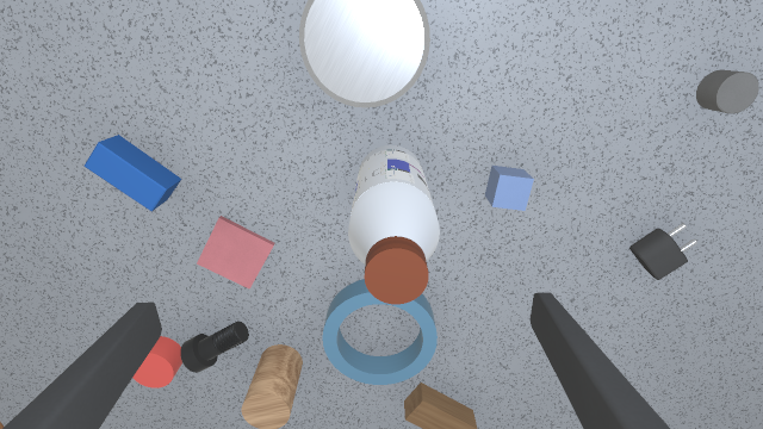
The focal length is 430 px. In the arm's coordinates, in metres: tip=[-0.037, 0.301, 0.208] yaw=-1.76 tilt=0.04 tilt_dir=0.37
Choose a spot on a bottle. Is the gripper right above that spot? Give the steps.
Bottle: at (394, 224)
Where the gripper would land: (368, 141)
Error right in the picture ≈ 0.017 m
Error up in the picture ≈ -0.012 m
Picture right, in the arm's axes = (cos(yaw), sin(yaw)) = (cos(-1.76), sin(-1.76)) = (-0.188, -0.982)
Picture up, in the arm's axes = (-sin(yaw), cos(yaw)) = (0.982, -0.188)
Move = error right × picture right + error up × picture up = 0.017 × (-0.188, -0.982) + (-0.012) × (0.982, -0.188) = (-0.015, -0.014) m
New position = tip + move = (-0.037, 0.301) + (-0.015, -0.014) = (-0.052, 0.287) m
Length of the move = √((-0.015)² + (-0.014)²) = 0.021 m
Lined up (within 0.02 m)? 0.021 ≥ 0.02, so no
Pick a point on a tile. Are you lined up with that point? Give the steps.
Tile: at (235, 253)
Where the gripper would land: (368, 141)
Error right in the picture ≈ -0.117 m
Error up in the picture ≈ -0.093 m
Picture right, in the arm's axes = (cos(yaw), sin(yaw)) = (cos(-1.76), sin(-1.76)) = (-0.188, -0.982)
Picture up, in the arm's axes = (-sin(yaw), cos(yaw)) = (0.982, -0.188)
Move = error right × picture right + error up × picture up = -0.117 × (-0.188, -0.982) + (-0.093) × (0.982, -0.188) = (-0.069, 0.132) m
New position = tip + move = (-0.037, 0.301) + (-0.069, 0.132) = (-0.106, 0.433) m
Length of the move = √((-0.069)² + 0.132²) = 0.149 m
Lined up (within 0.02 m)? 0.149 ≥ 0.02, so no
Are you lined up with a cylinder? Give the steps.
Cylinder: at (273, 387)
Where the gripper would land: (368, 141)
Error right in the picture ≈ -0.084 m
Error up in the picture ≈ -0.195 m
Picture right, in the arm's axes = (cos(yaw), sin(yaw)) = (cos(-1.76), sin(-1.76)) = (-0.188, -0.982)
Picture up, in the arm's axes = (-sin(yaw), cos(yaw)) = (0.982, -0.188)
Move = error right × picture right + error up × picture up = -0.084 × (-0.188, -0.982) + (-0.195) × (0.982, -0.188) = (-0.176, 0.119) m
New position = tip + move = (-0.037, 0.301) + (-0.176, 0.119) = (-0.213, 0.420) m
Length of the move = √((-0.176)² + 0.119²) = 0.212 m
Lined up (within 0.02 m)? 0.212 ≥ 0.02, so no
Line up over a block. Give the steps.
Block: at (508, 187)
Where the gripper would land: (368, 141)
Error right in the picture ≈ 0.105 m
Error up in the picture ≈ -0.031 m
Picture right, in the arm's axes = (cos(yaw), sin(yaw)) = (cos(-1.76), sin(-1.76)) = (-0.188, -0.982)
Picture up, in the arm's axes = (-sin(yaw), cos(yaw)) = (0.982, -0.188)
Move = error right × picture right + error up × picture up = 0.105 × (-0.188, -0.982) + (-0.031) × (0.982, -0.188) = (-0.050, -0.097) m
New position = tip + move = (-0.037, 0.301) + (-0.050, -0.097) = (-0.087, 0.204) m
Length of the move = √((-0.050)² + (-0.097)²) = 0.109 m
Lined up before the move (within 0.02 m)? 0.109 ≥ 0.02, so no
